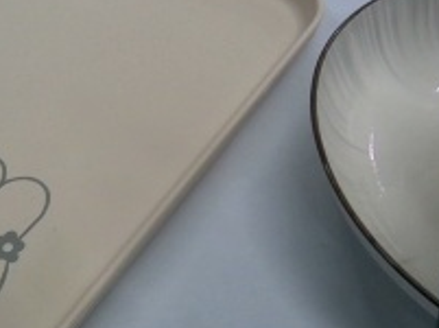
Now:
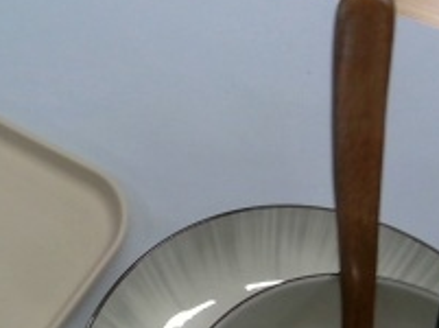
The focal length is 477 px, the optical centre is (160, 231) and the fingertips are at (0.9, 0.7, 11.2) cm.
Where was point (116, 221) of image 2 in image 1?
[305, 14]
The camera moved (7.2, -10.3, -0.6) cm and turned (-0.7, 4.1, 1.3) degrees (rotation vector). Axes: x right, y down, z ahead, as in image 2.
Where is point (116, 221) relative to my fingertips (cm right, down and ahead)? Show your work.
In image 1: (305, 14)
Lens distortion: small
Without the rotation = (305, 14) rotated by (0.7, -4.1, -1.3) degrees = (264, 8)
Parallax in y = 8 - 221 = -213 px
Pixels from centre = 8 - 231 = -223 px
Depth = (focal length × move down - pixels from centre × move ahead) / parallax = (477 × (-10.3) - (-223) × (-0.6)) / (-213) = (-4913.1 - 133.8) / (-213) = -5046.9 / (-213) = 23.7 cm
Right of the camera = (x - centre x) × depth / focal length = (116 - 160) × 23.7 / 477 = -2.2 cm
Down from the camera = (y - centre y) × depth / focal length = (221 - 231) × 23.7 / 477 = -0.5 cm
Offset = (right, down, depth) - fingertips = (-2.2, -0.5, 23.7) - (0.9, 0.7, 11.2) = (-3.1, -1.2, 12.5) cm
Between the fingers? no
